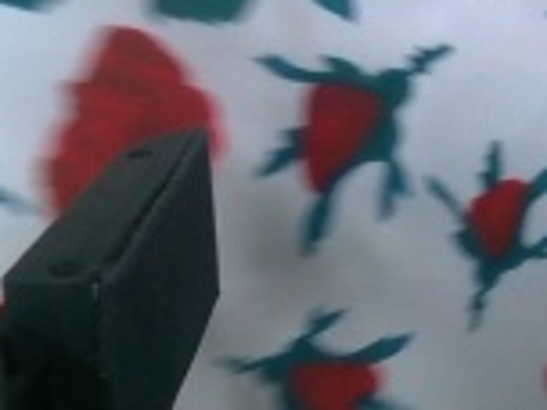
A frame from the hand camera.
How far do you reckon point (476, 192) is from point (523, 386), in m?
0.028
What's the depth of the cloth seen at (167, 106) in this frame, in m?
0.113
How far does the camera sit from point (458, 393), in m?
0.103
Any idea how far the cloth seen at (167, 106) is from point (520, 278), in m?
0.056
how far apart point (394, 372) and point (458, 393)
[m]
0.009
